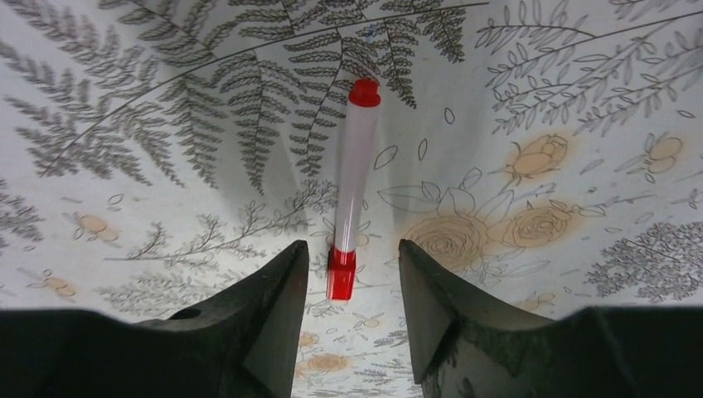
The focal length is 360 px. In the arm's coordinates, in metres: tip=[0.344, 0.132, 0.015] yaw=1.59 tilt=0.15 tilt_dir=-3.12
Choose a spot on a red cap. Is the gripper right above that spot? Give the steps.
Red cap: pixel (342, 260)
Where the gripper would land: (352, 241)
Error right in the image ≈ -0.005 m
Error up in the image ≈ -0.009 m
Image right, in the arm's axes = (cos(yaw), sin(yaw)) = (cos(1.59), sin(1.59)) = (-0.019, 1.000)
Image up, in the arm's axes = (-sin(yaw), cos(yaw)) = (-1.000, -0.019)
Move = error right × image right + error up × image up = -0.005 × (-0.019, 1.000) + (-0.009) × (-1.000, -0.019) = (0.009, -0.005) m
New position = tip + move = (0.344, 0.132) + (0.009, -0.005) = (0.353, 0.127) m
Distance to move = √(0.009² + (-0.005)²) = 0.010 m
Lined up (within 0.02 m)? 0.010 < 0.02, so yes
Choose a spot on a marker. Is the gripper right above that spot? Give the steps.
Marker: pixel (365, 99)
Where the gripper would land: (352, 241)
Error right in the image ≈ 0.004 m
Error up in the image ≈ 0.064 m
Image right, in the arm's axes = (cos(yaw), sin(yaw)) = (cos(1.59), sin(1.59)) = (-0.019, 1.000)
Image up, in the arm's axes = (-sin(yaw), cos(yaw)) = (-1.000, -0.019)
Move = error right × image right + error up × image up = 0.004 × (-0.019, 1.000) + 0.064 × (-1.000, -0.019) = (-0.064, 0.003) m
New position = tip + move = (0.344, 0.132) + (-0.064, 0.003) = (0.280, 0.135) m
Distance to move = √((-0.064)² + 0.003²) = 0.064 m
Lined up (within 0.02 m)? 0.064 ≥ 0.02, so no
